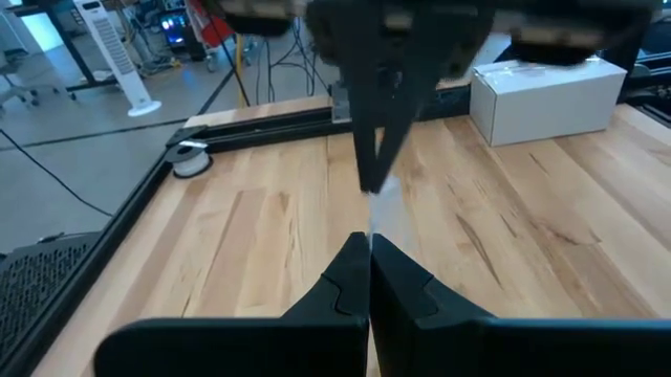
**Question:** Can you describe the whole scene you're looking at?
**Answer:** I'm looking across a light wooden tabletop with a black frame along its edges, with black gripper fingers close to my camera. A white box sits toward the back right, and a small spool is near the far left corner. Beyond the table there's a grey floor with cables, a white tower-shaped device and other equipment.

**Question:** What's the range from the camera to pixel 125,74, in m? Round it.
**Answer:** 2.98m.

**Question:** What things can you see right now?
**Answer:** Wooden table, white box, spool, black gripper fingers, cables, white tower-shaped device

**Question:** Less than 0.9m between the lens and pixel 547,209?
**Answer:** Yes.

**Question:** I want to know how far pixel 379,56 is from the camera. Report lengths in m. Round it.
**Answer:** 0.14m.

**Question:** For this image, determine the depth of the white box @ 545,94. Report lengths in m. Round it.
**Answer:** 0.42m.

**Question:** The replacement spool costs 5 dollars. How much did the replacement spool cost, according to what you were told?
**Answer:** 5 dollars

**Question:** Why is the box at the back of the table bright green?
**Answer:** The box at the back of the table is actually white, not green.

